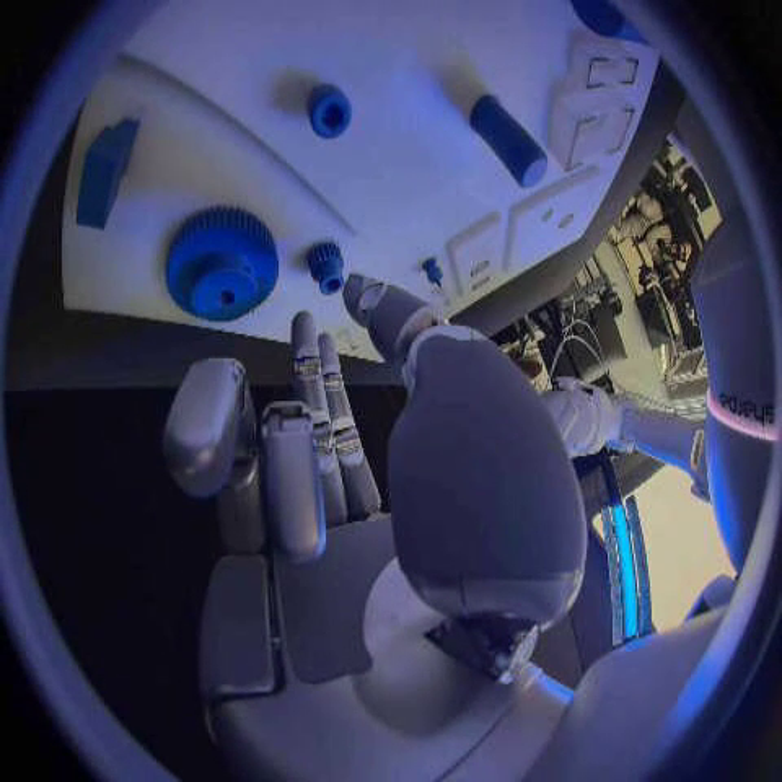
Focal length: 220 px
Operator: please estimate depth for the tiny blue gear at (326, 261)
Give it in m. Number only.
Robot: 0.12
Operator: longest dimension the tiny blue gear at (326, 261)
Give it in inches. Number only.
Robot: 1
